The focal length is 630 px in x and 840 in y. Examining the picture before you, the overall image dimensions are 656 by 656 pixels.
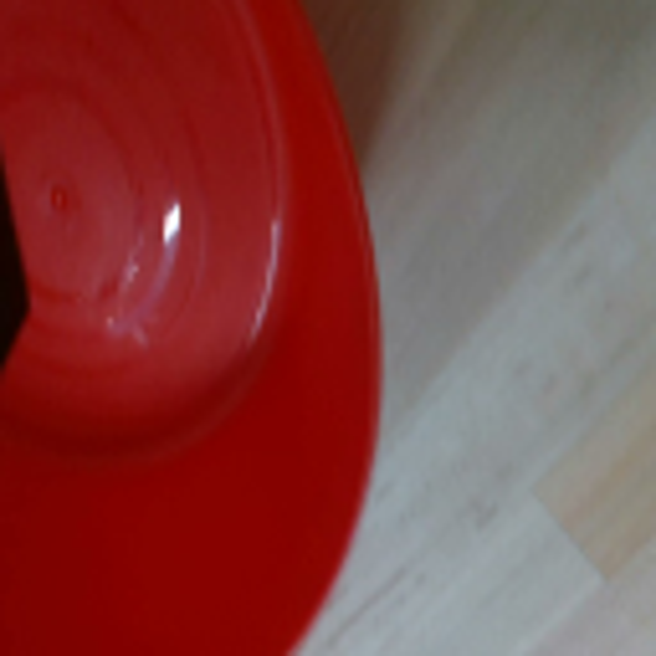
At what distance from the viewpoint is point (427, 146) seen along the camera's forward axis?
12.6 cm

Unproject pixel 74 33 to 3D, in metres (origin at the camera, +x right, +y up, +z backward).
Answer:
(-0.047, 0.041, -0.119)

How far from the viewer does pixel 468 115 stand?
0.12m

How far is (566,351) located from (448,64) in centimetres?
5.6

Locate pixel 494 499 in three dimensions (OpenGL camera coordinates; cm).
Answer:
(4.1, -3.2, -15.7)

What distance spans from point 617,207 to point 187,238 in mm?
88

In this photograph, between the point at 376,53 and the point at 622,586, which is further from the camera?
the point at 622,586

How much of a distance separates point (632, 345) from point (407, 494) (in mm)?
58

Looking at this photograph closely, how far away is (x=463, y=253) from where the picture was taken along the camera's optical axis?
5.28 inches

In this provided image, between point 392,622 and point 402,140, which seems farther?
point 392,622

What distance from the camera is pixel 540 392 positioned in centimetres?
14.6

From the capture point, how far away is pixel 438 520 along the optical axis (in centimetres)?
16.0

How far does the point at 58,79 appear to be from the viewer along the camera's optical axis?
122 millimetres

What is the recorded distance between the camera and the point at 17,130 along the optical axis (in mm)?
125

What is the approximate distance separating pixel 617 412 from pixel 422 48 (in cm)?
7.8

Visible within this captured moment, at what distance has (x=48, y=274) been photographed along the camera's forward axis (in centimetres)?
13.6

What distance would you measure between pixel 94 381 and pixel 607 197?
0.372 feet

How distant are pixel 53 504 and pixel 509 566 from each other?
0.366ft

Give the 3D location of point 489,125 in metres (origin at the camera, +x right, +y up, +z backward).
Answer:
(0.031, 0.029, -0.124)

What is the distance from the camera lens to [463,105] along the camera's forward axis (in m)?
0.12
